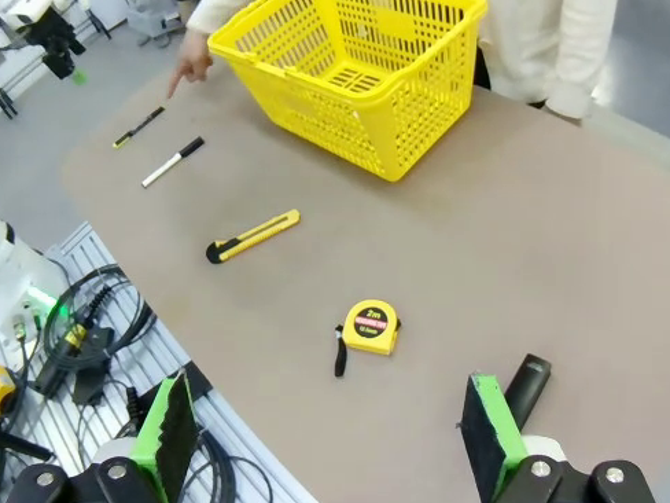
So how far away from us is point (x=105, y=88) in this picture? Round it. 314cm.
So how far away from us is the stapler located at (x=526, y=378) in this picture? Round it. 45cm.
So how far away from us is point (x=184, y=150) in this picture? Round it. 85cm.
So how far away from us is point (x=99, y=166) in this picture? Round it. 92cm.
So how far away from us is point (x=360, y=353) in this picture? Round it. 56cm.
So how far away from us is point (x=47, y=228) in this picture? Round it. 242cm.
